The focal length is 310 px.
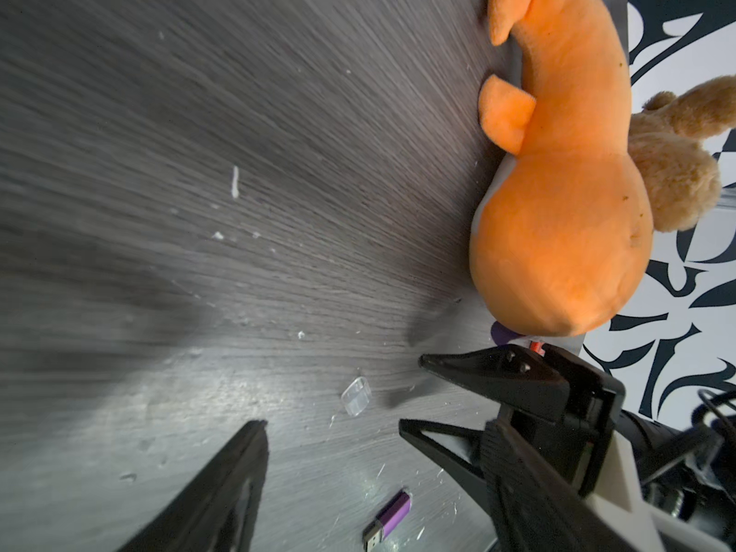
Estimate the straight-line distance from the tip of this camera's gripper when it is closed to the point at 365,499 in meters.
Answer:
0.151

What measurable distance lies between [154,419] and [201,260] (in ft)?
0.173

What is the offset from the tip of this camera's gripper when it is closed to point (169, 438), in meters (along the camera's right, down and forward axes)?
(-0.071, 0.006, 0.014)

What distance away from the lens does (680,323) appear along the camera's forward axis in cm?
69.6

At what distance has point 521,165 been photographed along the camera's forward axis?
0.188m

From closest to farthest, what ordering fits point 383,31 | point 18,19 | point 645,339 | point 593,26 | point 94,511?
1. point 18,19
2. point 94,511
3. point 383,31
4. point 593,26
5. point 645,339

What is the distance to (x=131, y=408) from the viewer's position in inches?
3.93

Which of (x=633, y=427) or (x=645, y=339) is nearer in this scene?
(x=633, y=427)

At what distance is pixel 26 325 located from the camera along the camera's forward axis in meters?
0.078

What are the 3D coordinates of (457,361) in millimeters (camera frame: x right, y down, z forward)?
(57, 51, 199)

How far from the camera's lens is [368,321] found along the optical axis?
0.556 ft

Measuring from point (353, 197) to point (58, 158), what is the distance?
0.095m

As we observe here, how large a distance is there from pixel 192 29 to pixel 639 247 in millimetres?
222

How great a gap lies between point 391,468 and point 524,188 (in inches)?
7.90

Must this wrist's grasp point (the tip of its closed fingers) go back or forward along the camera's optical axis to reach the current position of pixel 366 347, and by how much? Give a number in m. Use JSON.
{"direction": "forward", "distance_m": 0.077}

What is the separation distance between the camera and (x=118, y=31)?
75mm

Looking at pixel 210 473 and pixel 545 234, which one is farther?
pixel 545 234

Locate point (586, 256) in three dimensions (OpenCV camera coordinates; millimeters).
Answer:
(119, -10, 167)

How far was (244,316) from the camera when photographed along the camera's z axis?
0.118 m

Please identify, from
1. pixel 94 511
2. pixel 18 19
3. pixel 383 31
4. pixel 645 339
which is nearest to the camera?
pixel 18 19

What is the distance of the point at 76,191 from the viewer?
7.8 centimetres

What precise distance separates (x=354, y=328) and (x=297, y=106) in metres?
0.100

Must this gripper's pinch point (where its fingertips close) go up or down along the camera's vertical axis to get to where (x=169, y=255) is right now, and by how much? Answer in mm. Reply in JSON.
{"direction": "up", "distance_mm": 53}

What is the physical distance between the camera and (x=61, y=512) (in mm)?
94

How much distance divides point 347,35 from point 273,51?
0.034 m

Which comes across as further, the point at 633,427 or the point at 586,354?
the point at 586,354

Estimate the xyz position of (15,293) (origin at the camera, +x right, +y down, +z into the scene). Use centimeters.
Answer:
(-8.6, 0.4, 7.5)
